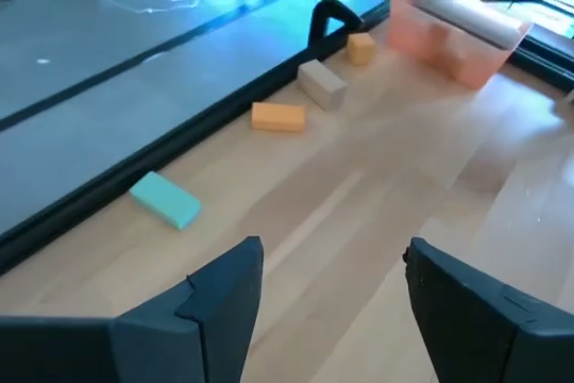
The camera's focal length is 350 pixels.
Input: Please say if the teal block at pixel 167,200 is on the left or right of the tool.
a: right
b: left
Output: b: left
Input: Please say if the small orange cube is on the left or right of the tool.
a: left
b: right
Output: b: right
Input: Please say if the orange bar is on the left or right of the tool.
a: left
b: right
Output: a: left
Input: how much further forward from the gripper tips to the orange bar
a: 0.313 meters
b: 0.165 meters
Output: a: 0.313 meters
Input: If we only count the gripper's forward direction, how far is the wood block at pixel 322,83 from the fingertips?
a: 0.351 meters
b: 0.128 meters
c: 0.581 meters
d: 0.211 meters
Output: a: 0.351 meters
